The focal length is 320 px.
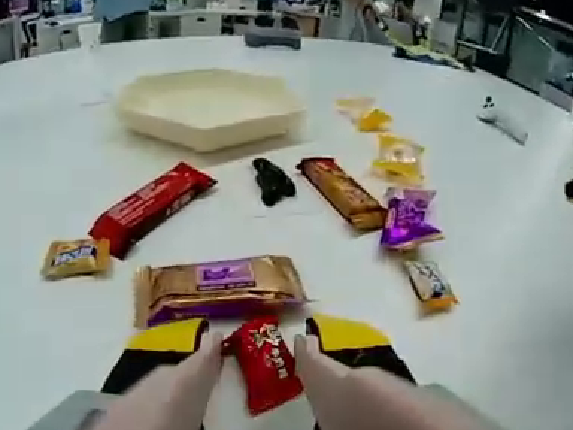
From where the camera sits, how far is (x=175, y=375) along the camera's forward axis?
0.07 meters

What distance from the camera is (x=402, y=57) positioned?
1.01 metres

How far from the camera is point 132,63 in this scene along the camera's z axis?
541 mm

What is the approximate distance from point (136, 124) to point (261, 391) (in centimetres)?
25.3

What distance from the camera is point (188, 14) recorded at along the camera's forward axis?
2.22 meters

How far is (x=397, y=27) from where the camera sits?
1355 millimetres

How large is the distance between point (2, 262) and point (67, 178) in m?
0.10

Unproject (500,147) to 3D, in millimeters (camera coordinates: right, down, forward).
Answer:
(346, -93, 411)

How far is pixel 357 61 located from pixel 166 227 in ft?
2.52

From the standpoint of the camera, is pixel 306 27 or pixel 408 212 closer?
pixel 408 212

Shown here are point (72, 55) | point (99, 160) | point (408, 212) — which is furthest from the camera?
point (72, 55)

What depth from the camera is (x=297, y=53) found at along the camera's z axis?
2.477 ft

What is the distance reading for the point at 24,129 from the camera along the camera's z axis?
0.892 feet

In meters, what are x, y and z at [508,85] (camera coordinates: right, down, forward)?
(1.070, -0.549, 1.124)

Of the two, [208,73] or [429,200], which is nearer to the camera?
[429,200]

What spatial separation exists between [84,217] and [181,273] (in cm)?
9.9

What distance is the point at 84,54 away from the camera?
2.035 ft

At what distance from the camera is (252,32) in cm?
76.4

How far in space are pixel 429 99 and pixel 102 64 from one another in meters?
0.68

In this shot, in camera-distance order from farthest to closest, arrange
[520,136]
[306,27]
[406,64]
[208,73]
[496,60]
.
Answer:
[306,27], [496,60], [406,64], [520,136], [208,73]

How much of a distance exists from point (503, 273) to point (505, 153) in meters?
0.29

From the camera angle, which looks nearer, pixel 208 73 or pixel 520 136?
pixel 208 73

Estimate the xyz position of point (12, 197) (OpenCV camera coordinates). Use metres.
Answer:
(-0.218, -0.005, 0.183)
